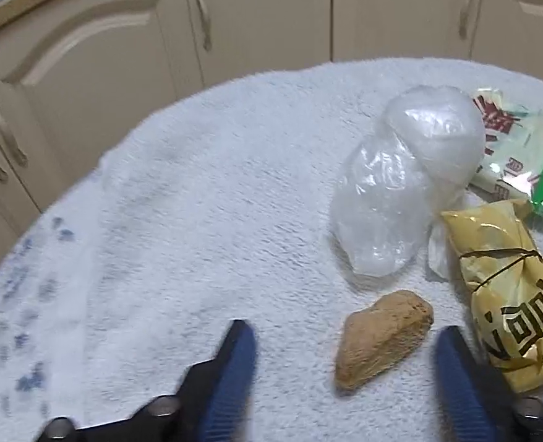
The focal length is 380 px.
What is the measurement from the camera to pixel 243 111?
0.274 meters

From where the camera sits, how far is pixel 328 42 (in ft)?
3.446

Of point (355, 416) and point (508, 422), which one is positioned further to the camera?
point (355, 416)

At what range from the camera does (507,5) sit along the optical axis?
0.629 metres

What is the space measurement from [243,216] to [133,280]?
0.067 meters

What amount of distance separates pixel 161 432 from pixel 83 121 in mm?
736

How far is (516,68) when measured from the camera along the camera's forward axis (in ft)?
2.301

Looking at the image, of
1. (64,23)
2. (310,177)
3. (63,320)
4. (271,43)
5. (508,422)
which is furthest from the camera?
(271,43)

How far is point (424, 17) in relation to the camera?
79.6 centimetres

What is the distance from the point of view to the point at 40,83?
58.1 centimetres

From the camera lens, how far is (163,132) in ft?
0.874

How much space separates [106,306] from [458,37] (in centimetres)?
89.2

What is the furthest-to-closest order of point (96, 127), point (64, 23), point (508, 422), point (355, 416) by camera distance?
point (96, 127) > point (64, 23) > point (355, 416) > point (508, 422)

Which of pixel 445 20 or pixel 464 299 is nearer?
pixel 464 299

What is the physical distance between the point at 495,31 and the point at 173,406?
2.962 feet

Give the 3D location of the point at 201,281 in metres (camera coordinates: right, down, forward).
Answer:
(-0.034, 0.028, 0.188)

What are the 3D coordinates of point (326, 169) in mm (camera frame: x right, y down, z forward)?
(31, -30, 225)

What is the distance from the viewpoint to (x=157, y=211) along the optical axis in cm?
22.1

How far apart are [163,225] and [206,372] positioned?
0.131 m

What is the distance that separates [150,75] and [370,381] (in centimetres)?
74.8

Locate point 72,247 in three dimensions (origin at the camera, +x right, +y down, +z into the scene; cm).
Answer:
(-12.0, 1.5, 21.5)

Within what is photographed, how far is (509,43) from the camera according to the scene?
0.680m

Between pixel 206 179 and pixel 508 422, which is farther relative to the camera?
pixel 206 179
